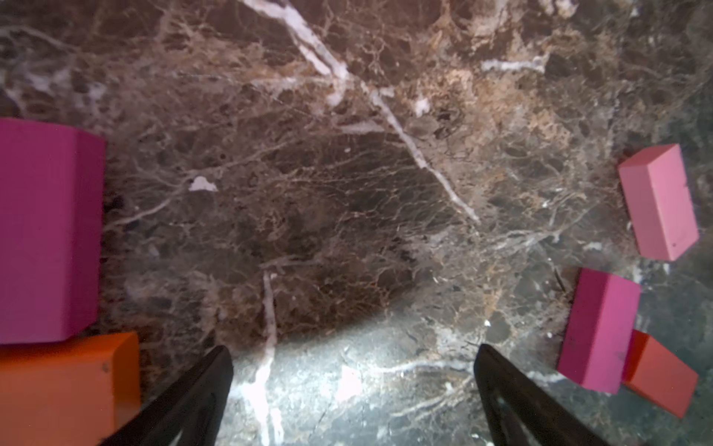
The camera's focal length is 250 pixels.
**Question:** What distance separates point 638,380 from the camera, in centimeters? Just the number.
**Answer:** 14.6

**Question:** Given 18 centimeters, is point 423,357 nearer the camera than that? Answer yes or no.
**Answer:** yes

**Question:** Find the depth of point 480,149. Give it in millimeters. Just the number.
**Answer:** 129

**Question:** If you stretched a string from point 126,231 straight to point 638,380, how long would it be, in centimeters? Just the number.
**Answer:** 26.9

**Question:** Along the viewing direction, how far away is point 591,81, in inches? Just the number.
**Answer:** 5.8

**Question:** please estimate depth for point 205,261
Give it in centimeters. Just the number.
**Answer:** 9.8

